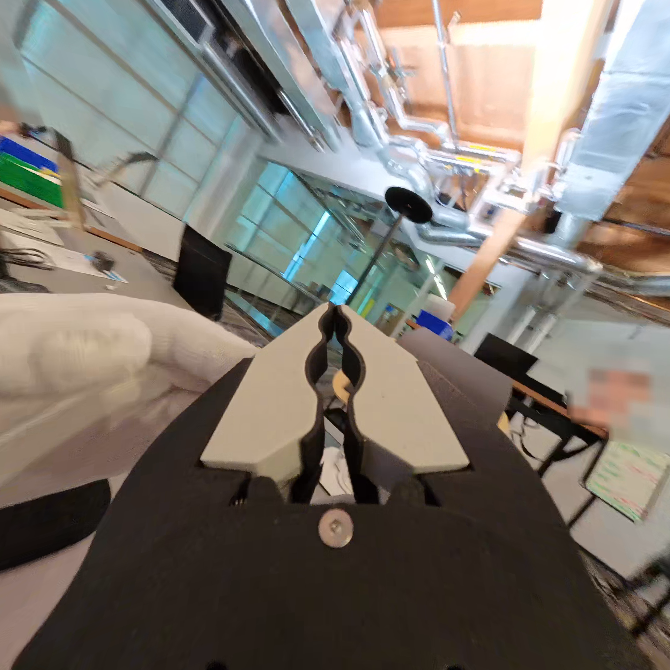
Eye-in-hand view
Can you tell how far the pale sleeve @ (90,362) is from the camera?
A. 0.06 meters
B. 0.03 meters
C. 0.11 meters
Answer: C
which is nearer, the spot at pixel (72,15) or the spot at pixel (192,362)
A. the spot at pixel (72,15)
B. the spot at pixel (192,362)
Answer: B
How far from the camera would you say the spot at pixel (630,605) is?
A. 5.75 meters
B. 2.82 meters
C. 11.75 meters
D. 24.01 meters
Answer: B
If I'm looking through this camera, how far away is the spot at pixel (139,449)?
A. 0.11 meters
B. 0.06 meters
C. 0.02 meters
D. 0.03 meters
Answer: A
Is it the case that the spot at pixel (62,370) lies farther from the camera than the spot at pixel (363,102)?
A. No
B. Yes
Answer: A
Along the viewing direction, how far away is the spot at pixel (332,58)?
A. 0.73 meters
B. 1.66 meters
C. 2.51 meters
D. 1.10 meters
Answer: C
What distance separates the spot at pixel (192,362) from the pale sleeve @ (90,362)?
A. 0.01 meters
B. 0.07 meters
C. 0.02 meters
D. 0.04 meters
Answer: D
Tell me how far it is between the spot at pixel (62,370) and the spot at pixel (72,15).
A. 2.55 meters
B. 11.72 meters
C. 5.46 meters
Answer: C
